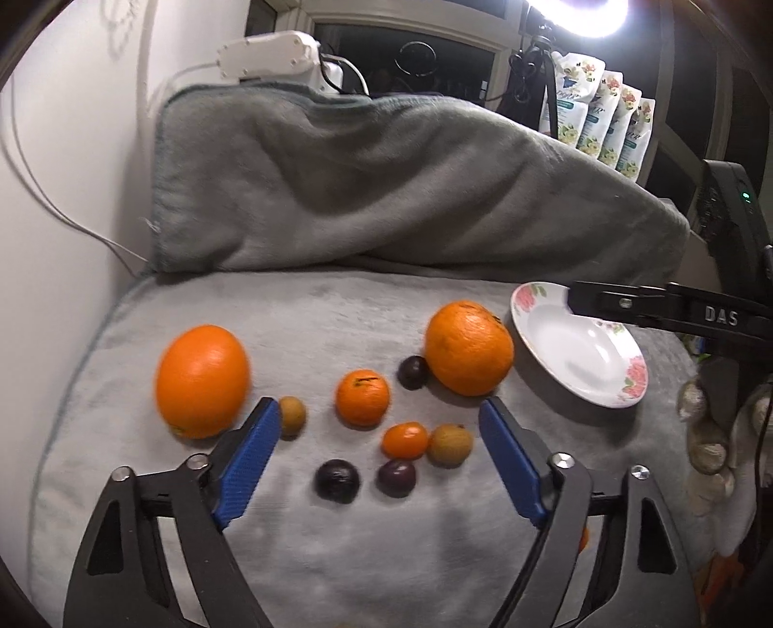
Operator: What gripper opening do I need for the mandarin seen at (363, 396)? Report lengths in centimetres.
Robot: about 3.6 centimetres
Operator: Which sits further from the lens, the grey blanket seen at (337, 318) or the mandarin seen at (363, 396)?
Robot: the grey blanket
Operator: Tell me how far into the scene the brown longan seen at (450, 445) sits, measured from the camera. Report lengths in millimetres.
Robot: about 164 millimetres
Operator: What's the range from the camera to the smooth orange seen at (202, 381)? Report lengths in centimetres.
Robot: about 14.2 centimetres
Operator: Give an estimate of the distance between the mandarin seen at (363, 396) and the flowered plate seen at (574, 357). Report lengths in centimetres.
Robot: about 22.5 centimetres
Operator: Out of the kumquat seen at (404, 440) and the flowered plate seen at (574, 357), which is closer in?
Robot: the kumquat
